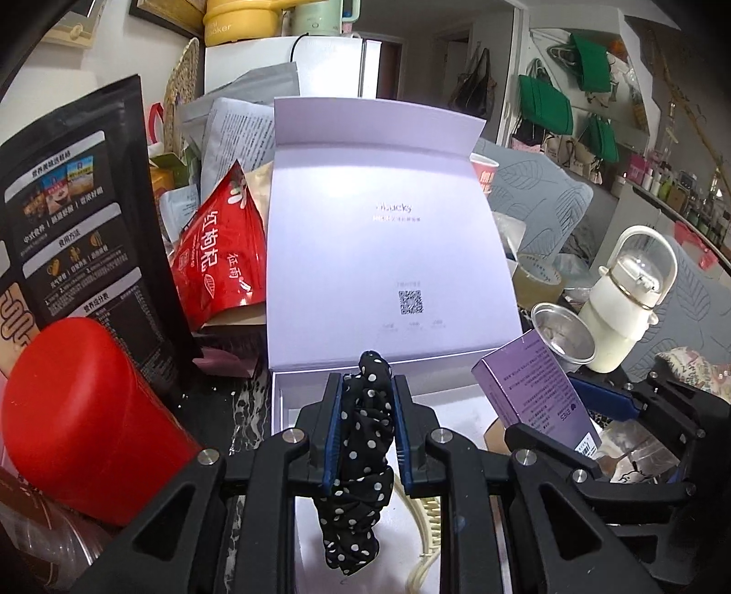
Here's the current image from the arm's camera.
Input: Depth difference? the spot at column 250, row 369 vs. the polka-dot scrunchie near column 361, row 462.
Output: 5.8 inches
Input: Estimate the distance that separates the polka-dot scrunchie near column 361, row 462 and the spot at column 214, row 360.
Output: 7.2 inches
Input: In terms of distance to the camera, which is greater: the spot at column 277, row 455 or the spot at column 535, row 345?
Output: the spot at column 535, row 345
Input: I want the one farther from the camera, the spot at column 432, row 412 or the spot at column 214, row 360.
Output: the spot at column 214, row 360
